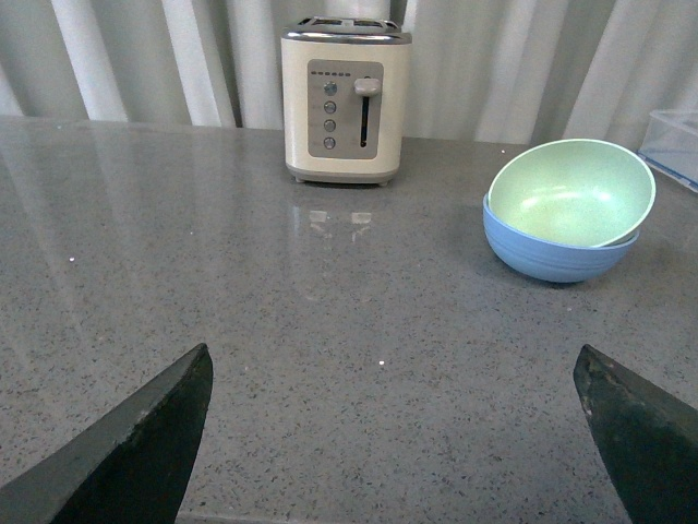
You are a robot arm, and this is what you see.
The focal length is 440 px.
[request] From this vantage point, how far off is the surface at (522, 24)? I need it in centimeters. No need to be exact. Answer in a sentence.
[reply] In camera coordinates, the surface at (522, 24) has a depth of 67 centimeters.
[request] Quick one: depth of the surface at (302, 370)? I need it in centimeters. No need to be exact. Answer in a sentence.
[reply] The depth of the surface at (302, 370) is 31 centimeters.
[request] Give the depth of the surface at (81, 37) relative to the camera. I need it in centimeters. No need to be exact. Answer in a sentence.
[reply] From where the picture was taken, the surface at (81, 37) is about 72 centimeters away.
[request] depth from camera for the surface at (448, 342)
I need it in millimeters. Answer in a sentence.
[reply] In camera coordinates, the surface at (448, 342) has a depth of 341 millimeters.
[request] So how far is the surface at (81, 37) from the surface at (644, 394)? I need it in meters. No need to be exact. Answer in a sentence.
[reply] The distance of the surface at (81, 37) from the surface at (644, 394) is about 0.91 meters.
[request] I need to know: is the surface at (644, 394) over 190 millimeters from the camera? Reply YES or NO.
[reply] NO.
